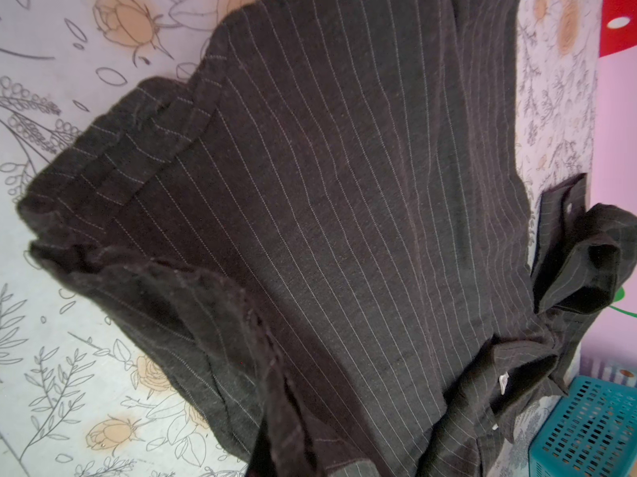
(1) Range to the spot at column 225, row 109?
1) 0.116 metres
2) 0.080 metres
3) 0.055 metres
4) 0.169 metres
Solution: 1
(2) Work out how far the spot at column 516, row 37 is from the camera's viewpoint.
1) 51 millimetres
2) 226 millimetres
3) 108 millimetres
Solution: 2
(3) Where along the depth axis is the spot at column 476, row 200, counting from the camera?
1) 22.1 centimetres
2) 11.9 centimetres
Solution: 1
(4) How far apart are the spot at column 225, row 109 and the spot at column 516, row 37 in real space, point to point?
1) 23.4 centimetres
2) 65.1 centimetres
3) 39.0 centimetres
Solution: 1
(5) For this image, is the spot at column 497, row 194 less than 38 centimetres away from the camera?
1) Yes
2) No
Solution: 1
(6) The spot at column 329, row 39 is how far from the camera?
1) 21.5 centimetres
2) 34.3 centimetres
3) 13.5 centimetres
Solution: 3
